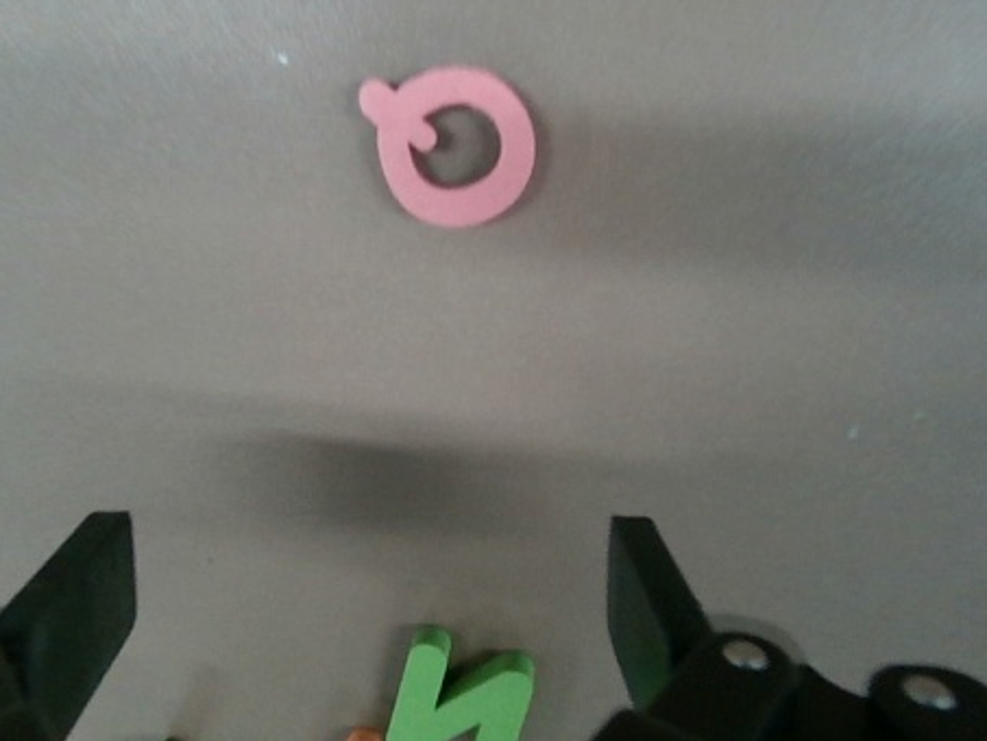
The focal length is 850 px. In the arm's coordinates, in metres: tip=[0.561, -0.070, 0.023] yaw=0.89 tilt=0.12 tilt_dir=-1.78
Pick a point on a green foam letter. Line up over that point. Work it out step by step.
Green foam letter: at (486, 705)
Where the gripper would land: (393, 494)
Offset right in the image ≈ 0.022 m
Offset up in the image ≈ -0.049 m
Image right, in the arm's axes = (cos(yaw), sin(yaw)) = (cos(0.89), sin(0.89)) = (0.629, 0.777)
Image up, in the arm's axes = (-sin(yaw), cos(yaw)) = (-0.777, 0.629)
Move = offset right * image right + offset up * image up = 0.022 * (0.629, 0.777) + (-0.049) * (-0.777, 0.629) = (0.052, -0.014) m
Target = tip + move = (0.561, -0.070) + (0.052, -0.014) = (0.613, -0.084) m
Distance to move = sqrt(0.052^2 + (-0.014)^2) = 0.054 m
Lined up to begin with (within 0.02 m)? 0.054 >= 0.02, so no
